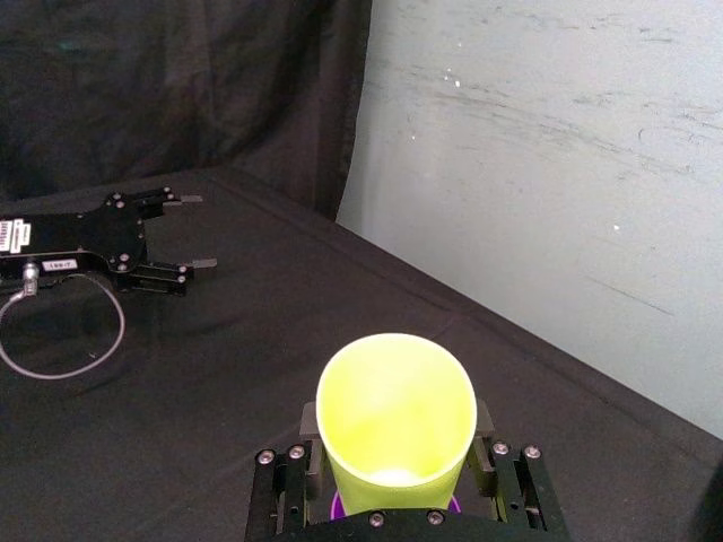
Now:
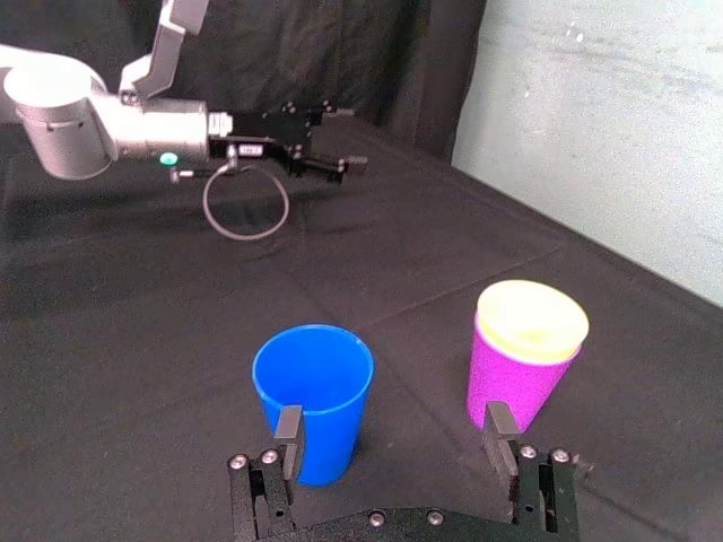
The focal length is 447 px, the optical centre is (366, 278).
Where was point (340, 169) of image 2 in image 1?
[181, 279]
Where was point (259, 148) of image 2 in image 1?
[71, 261]
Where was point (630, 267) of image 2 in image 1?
[525, 340]
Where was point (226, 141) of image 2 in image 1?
[21, 258]
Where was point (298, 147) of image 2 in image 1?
[124, 257]
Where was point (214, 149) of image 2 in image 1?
[5, 269]
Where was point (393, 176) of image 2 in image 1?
[273, 245]
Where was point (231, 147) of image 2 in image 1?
[28, 266]
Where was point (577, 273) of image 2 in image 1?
[471, 357]
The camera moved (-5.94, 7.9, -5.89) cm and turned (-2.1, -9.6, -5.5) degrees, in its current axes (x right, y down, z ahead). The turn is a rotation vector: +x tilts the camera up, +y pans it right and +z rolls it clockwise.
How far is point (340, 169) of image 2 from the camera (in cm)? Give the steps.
In image 1: (181, 279)
Lens distortion: small
Without the rotation = (181, 279) rotated by (2.1, 9.6, 5.5) degrees = (265, 250)
Shift in y = 250 − 169 = 81 px
Pixels from centre = 250 − 278 = -28 px
Depth = (focal length × move down − pixels from centre × move ahead) / shift = (447 × 7.9 − (-28) × (-5.89)) / 81 = (3531.3 − 164.92) / 81 = 3366.38 / 81 = 41.6 cm
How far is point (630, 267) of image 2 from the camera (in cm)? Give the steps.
In image 1: (525, 340)
Lens distortion: small
Without the rotation = (525, 340) rotated by (2.1, 9.6, 5.5) degrees = (608, 347)
Shift in y = 347 − 267 = 80 px
Pixels from centre = 347 − 278 = 69 px
Depth = (focal length × move down − pixels from centre × move ahead) / shift = (447 × 7.9 − 69 × (-5.89)) / 80 = (3531.3 − (-406.41)) / 80 = 3937.71 / 80 = 49.2 cm
